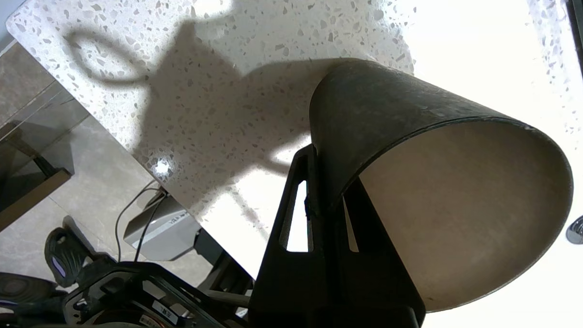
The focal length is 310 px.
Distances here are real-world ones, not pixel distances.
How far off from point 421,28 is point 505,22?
0.050 meters

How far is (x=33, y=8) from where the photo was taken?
0.581 feet

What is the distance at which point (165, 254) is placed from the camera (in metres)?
1.031

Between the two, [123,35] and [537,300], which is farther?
[537,300]

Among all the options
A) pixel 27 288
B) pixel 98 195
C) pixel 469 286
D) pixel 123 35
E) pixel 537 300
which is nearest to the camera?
pixel 469 286

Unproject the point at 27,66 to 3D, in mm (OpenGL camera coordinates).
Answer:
(-360, 134, -431)

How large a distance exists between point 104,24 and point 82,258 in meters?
1.444

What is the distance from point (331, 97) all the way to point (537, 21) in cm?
13.8

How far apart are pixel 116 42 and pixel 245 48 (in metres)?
0.076

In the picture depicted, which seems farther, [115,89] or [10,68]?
[10,68]

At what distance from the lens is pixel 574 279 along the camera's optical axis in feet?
1.502

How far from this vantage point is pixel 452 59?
0.193 m

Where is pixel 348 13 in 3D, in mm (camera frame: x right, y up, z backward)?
(33, 87, -181)

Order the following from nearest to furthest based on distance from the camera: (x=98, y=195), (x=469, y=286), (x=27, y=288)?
(x=469, y=286) → (x=98, y=195) → (x=27, y=288)

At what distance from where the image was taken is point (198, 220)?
0.242m

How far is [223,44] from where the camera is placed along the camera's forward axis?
7.39 inches

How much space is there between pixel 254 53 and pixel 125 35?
75 millimetres

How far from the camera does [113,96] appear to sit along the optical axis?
19.9 cm

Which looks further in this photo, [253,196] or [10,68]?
[10,68]

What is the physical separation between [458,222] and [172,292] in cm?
34.5

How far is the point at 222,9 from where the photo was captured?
0.589ft

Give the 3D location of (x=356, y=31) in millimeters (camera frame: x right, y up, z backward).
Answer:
(39, 78, -185)

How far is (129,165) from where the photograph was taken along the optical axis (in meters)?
1.175
